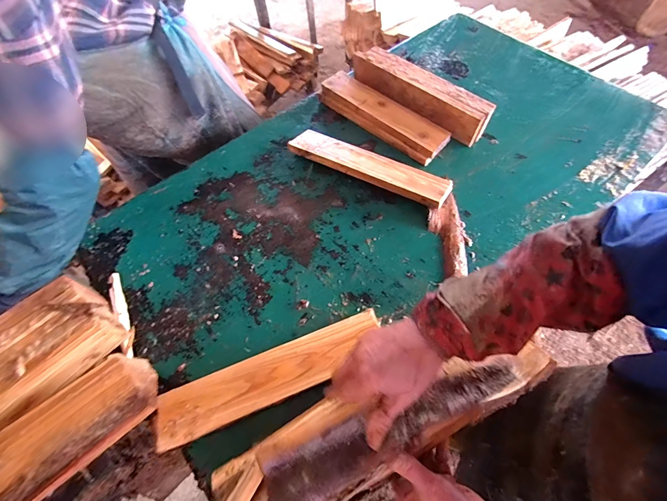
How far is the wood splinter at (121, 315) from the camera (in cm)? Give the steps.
Endpoints: (111, 273), (131, 357)
True span ≈ 14.6 cm
Span in pixels = √((131 - 111)² + (357 - 273)²) = 86 px
Focal length ≈ 320 px
Distance = focal length × true span / span in pixels = 320 × 14.6 / 86 = 54.3 cm
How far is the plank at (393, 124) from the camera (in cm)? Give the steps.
Endpoints: (322, 82), (440, 151)
True span ≈ 31.8 cm
Span in pixels = √((440 - 322)² + (151 - 82)²) = 137 px
Distance = focal length × true span / span in pixels = 320 × 31.8 / 137 = 74.3 cm
